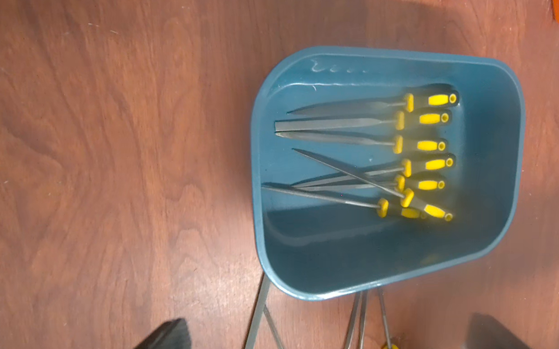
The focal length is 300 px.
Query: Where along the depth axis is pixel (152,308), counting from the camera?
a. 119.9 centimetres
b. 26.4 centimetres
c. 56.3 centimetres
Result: b
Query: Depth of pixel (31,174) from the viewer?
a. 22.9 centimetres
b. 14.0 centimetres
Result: a
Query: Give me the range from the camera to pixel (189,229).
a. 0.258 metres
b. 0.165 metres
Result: a
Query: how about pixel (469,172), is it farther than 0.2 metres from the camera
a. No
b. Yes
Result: b
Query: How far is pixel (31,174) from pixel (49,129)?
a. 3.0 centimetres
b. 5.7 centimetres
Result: a
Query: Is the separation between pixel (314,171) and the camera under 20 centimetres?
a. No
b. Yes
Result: a
